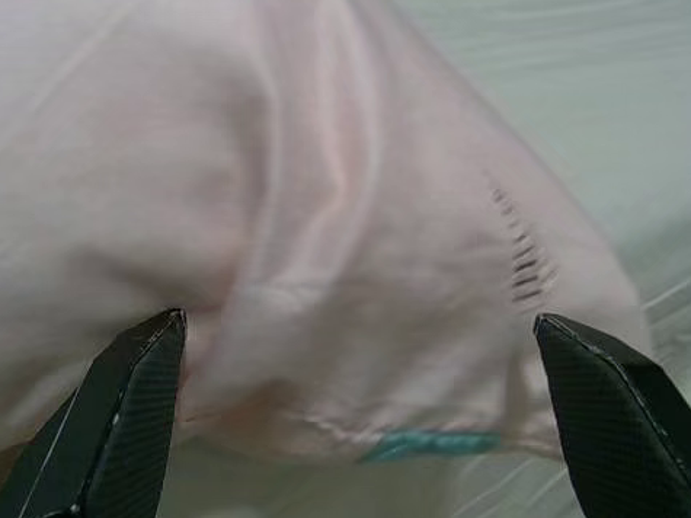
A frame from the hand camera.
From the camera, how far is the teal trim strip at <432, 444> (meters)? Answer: 0.122 meters
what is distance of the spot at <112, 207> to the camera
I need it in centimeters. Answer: 9.7 centimeters
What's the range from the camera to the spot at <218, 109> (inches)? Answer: 4.3 inches
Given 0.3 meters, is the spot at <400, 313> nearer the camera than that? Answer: Yes
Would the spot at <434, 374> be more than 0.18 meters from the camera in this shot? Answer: No
